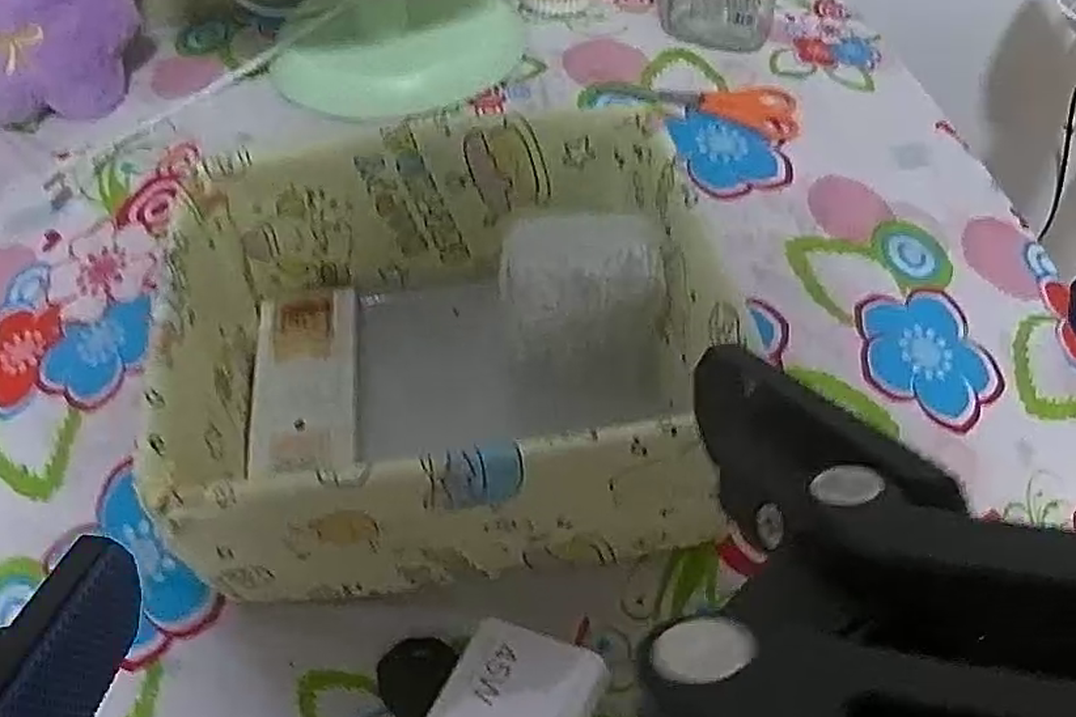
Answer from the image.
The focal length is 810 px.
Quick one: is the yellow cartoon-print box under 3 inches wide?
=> no
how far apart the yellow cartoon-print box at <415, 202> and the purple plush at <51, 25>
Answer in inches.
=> 12.4 inches
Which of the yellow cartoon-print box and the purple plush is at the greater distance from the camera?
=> the purple plush
